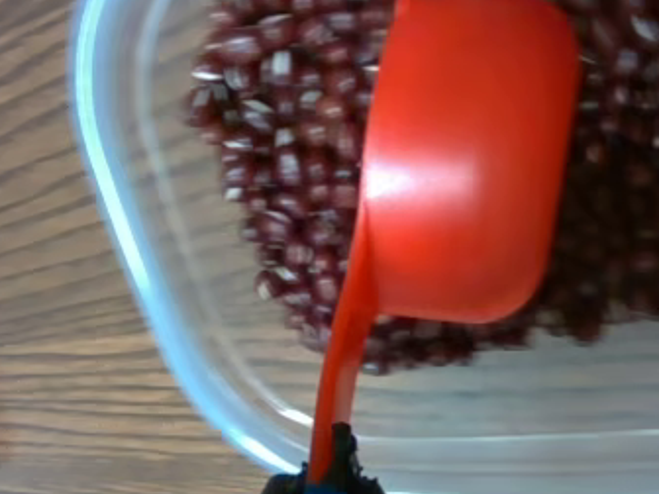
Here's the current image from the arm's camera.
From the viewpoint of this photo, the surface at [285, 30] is 12 cm away.
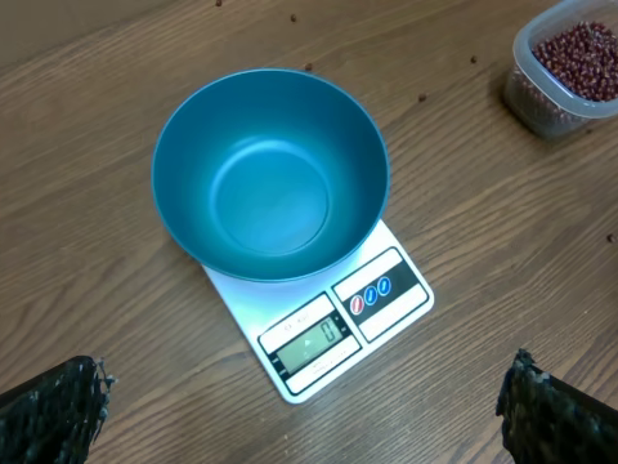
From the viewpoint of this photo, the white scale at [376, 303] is 35 cm away.
